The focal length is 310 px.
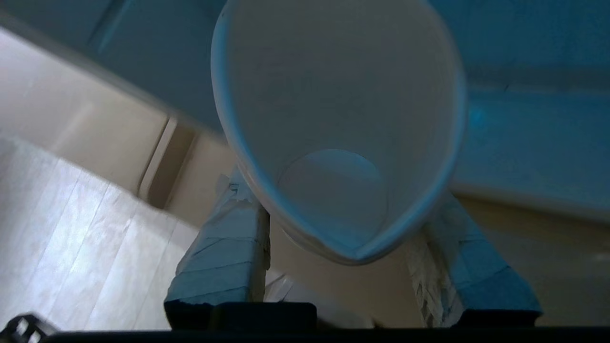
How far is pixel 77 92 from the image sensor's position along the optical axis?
522 millimetres

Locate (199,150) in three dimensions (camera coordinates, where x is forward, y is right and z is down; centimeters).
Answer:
(35.9, -12.4, -2.7)

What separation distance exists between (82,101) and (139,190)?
278 mm

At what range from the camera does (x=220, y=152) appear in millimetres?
345

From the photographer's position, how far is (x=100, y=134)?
45.3cm

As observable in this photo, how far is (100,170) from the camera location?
0.425 m

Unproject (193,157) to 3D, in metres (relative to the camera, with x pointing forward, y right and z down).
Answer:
(0.360, -0.132, -0.019)

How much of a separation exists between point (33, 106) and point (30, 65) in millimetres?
136

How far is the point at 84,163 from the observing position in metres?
0.448

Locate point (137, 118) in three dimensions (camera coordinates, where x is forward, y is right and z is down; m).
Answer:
(0.425, -0.233, -0.075)

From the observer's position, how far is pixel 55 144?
0.502 metres

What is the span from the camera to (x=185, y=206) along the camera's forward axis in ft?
1.124

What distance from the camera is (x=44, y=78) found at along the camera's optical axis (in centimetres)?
59.6

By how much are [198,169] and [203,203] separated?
0.042 m

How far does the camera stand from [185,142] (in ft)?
1.167
